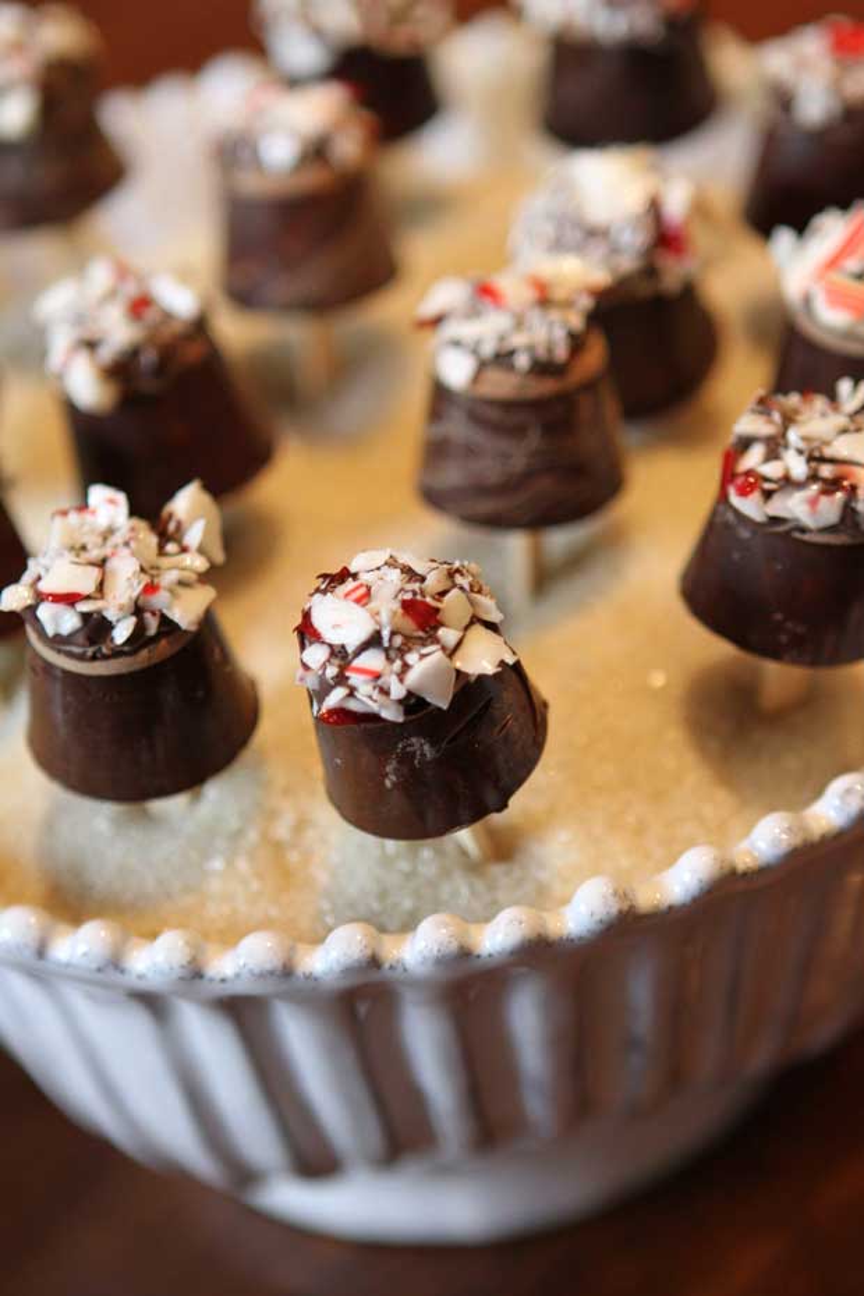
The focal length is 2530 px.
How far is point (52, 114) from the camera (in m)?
0.512
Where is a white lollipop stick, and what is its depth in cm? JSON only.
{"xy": [526, 569], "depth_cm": 45.9}
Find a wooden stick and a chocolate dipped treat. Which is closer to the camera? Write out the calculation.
Wooden stick: pixel (317, 360), depth ~ 51.6 cm
Chocolate dipped treat: pixel (415, 697), depth ~ 37.1 cm
Compare the depths: 37.1 < 51.6
Closer to the camera: chocolate dipped treat
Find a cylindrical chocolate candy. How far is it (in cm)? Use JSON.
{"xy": [435, 760], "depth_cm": 37.9}
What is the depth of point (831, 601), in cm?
40.1
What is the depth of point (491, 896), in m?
0.415
